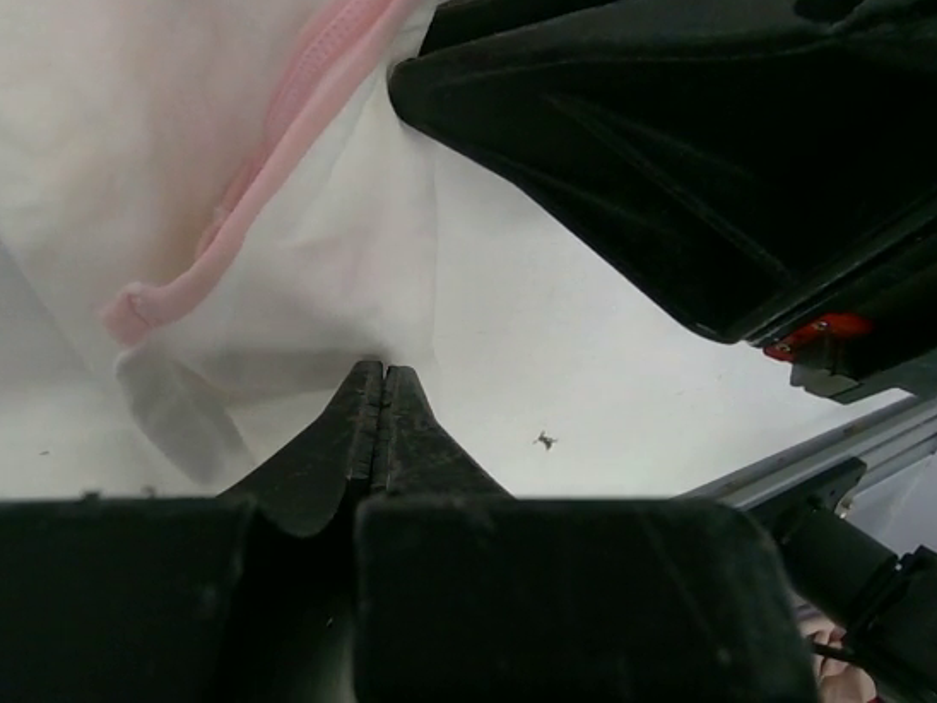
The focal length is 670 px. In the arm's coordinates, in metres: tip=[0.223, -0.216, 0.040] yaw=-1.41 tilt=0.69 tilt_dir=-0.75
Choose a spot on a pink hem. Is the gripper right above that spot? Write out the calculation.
Pink hem: pixel (347, 36)
Where the gripper would land: (342, 335)
Error right in the picture ≈ 0.005 m
Error up in the picture ≈ 0.069 m
Picture right, in the arm's axes = (cos(yaw), sin(yaw)) = (cos(-1.41), sin(-1.41)) = (0.160, -0.987)
Picture up, in the arm's axes = (-sin(yaw), cos(yaw)) = (0.987, 0.160)
Move = error right × picture right + error up × picture up = 0.005 × (0.160, -0.987) + 0.069 × (0.987, 0.160) = (0.069, 0.006) m
Goal = tip + move = (0.223, -0.216) + (0.069, 0.006) = (0.292, -0.210) m
Distance to move = √(0.069² + 0.006²) = 0.069 m
Lined up (within 0.02 m)? 0.069 ≥ 0.02, so no
